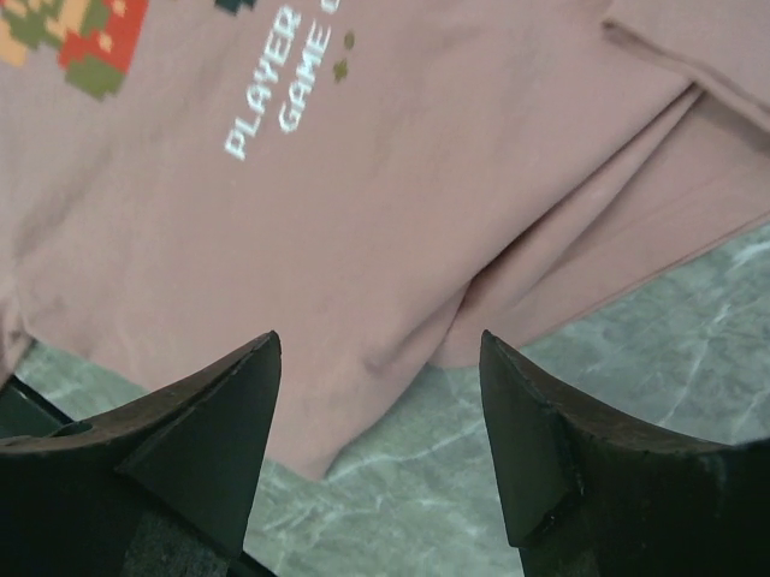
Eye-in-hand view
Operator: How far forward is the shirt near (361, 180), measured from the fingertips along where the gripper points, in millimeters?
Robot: 121 millimeters
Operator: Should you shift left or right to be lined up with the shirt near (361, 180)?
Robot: left
